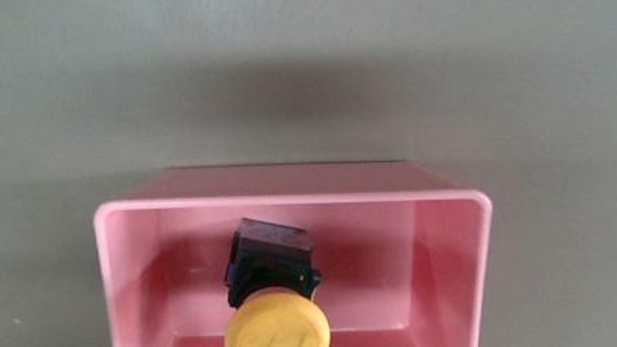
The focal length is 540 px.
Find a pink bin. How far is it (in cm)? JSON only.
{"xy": [400, 235], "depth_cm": 27.2}
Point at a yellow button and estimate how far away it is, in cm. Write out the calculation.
Pixel: (280, 332)
Endpoints: (225, 338), (330, 338)
Apparent size = 330 - 225 = 105 px
Actual size: about 3.8 cm
Distance from the camera = focal length * actual size / apparent size = 540 * 3.8 / 105 = 19.5 cm
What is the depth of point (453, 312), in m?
0.226
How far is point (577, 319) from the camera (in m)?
0.290
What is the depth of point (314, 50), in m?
0.248
